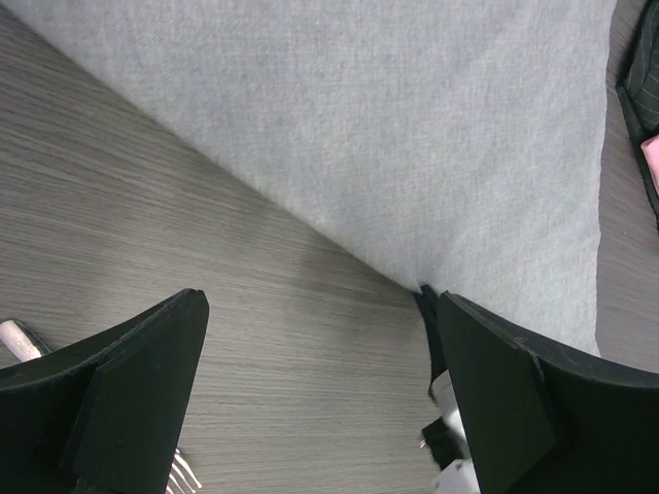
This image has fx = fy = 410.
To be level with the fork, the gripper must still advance 23 mm.
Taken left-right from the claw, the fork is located 168 mm to the left.
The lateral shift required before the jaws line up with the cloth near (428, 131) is 81 mm to the right.
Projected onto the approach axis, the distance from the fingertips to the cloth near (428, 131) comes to 188 mm.
